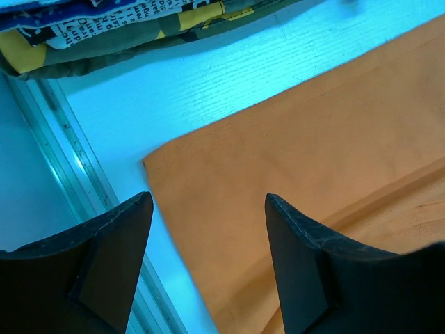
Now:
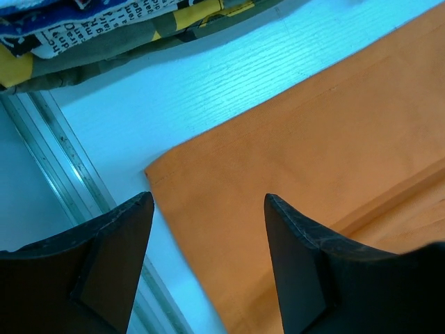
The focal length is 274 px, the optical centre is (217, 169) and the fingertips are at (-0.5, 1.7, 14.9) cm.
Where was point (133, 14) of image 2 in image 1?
[141, 14]
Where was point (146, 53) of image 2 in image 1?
[151, 49]
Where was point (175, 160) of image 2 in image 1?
[172, 152]
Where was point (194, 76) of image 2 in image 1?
[194, 74]
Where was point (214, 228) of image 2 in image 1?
[206, 220]
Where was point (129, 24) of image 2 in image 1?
[137, 22]
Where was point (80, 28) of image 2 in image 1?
[91, 24]
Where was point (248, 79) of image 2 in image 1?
[245, 80]
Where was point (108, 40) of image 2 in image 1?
[116, 36]
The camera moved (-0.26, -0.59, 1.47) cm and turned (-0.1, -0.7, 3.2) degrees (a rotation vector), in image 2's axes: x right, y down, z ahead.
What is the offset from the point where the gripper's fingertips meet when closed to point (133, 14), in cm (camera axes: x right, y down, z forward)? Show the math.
Match in image 1: (141, 14)
Lens distortion: small
Corrected for the turn = (141, 14) rotated by (0.1, 0.7, -3.2) degrees = (136, 18)
Disparity in y = 18 - 14 = 4 px, too small to triangulate
Depth by eye ≈ 16.0 cm
Right of the camera = (x - centre x) × depth / focal length = (133 - 217) × 16.0 / 274 = -4.9 cm
Down from the camera = (y - centre y) × depth / focal length = (14 - 169) × 16.0 / 274 = -9.1 cm
Offset = (right, down, depth) - fingertips = (-4.9, -9.1, 16.0) - (-0.5, 1.7, 14.9) = (-4.4, -10.8, 1.1) cm
If I closed now, would that point be between the fingertips? no
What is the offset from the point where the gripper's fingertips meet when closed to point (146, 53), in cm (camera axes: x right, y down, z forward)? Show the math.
Match in image 1: (151, 49)
Lens distortion: small
Corrected for the turn = (151, 49) rotated by (0.1, 0.7, -3.2) degrees = (148, 53)
Disparity in x = 148 - 146 = 2 px, too small to triangulate
Depth by eye ≈ 21.7 cm
Right of the camera = (x - centre x) × depth / focal length = (146 - 217) × 21.7 / 274 = -5.6 cm
Down from the camera = (y - centre y) × depth / focal length = (53 - 169) × 21.7 / 274 = -9.2 cm
Offset = (right, down, depth) - fingertips = (-5.6, -9.2, 21.7) - (-0.5, 1.7, 14.9) = (-5.1, -10.9, 6.8) cm
If I closed now, would that point be between the fingertips? no
